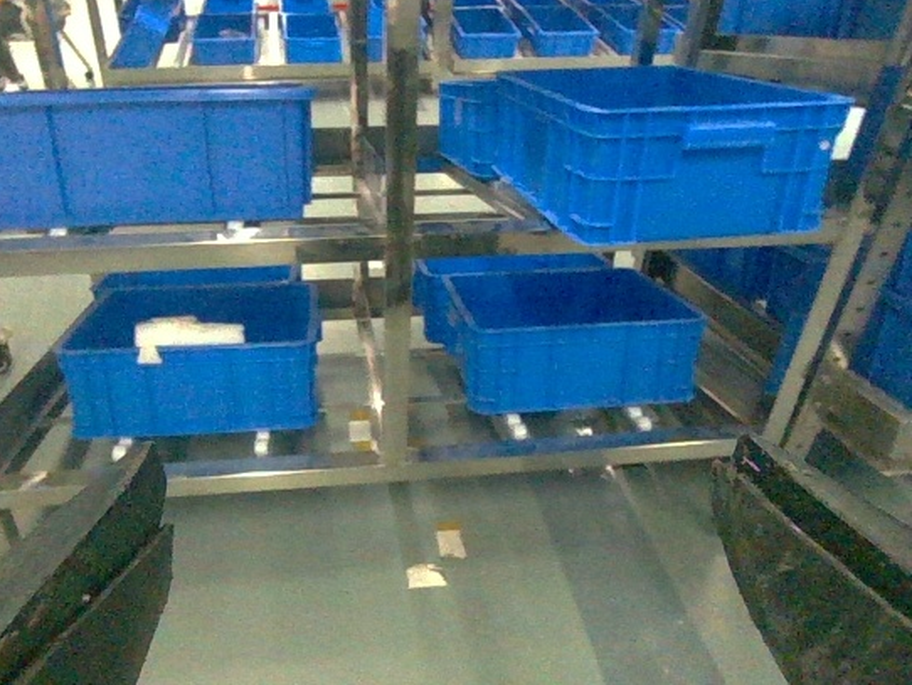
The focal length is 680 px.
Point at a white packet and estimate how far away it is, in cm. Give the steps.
Position in the image: (190, 334)
Edges: (135, 346), (230, 323)
Apparent span = √((230 - 135)² + (346 - 323)²) = 98 px
Actual span ≈ 15.6 cm
Depth = focal length × actual span / apparent span = 680 × 15.6 / 98 = 108.2 cm
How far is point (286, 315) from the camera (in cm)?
141.3
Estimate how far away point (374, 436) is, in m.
1.40
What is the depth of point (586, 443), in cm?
116.1
